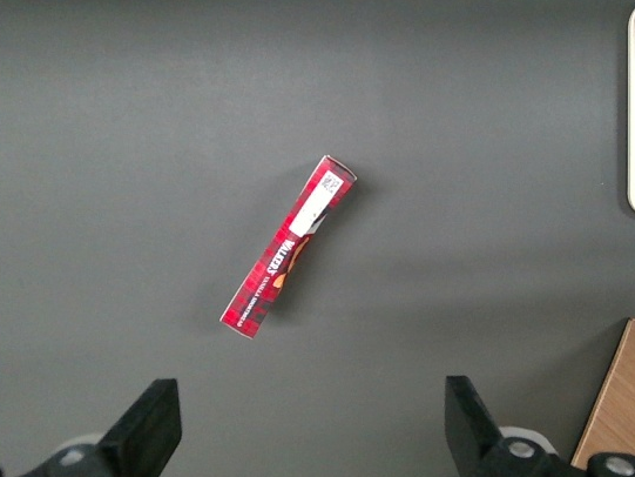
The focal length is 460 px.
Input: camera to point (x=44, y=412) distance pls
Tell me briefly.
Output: Looking through the camera, point (x=44, y=412) is about 61.6 centimetres away.
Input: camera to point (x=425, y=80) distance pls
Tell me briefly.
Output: Looking through the camera, point (x=425, y=80) is about 52.7 centimetres away.
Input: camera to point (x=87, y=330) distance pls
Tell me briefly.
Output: Looking through the camera, point (x=87, y=330) is about 59.4 centimetres away.
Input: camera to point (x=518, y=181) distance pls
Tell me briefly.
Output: Looking through the camera, point (x=518, y=181) is about 54.0 centimetres away.
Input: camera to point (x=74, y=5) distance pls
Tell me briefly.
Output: Looking through the camera, point (x=74, y=5) is about 53.2 centimetres away.
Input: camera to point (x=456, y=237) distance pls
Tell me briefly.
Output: Looking through the camera, point (x=456, y=237) is about 55.6 centimetres away.
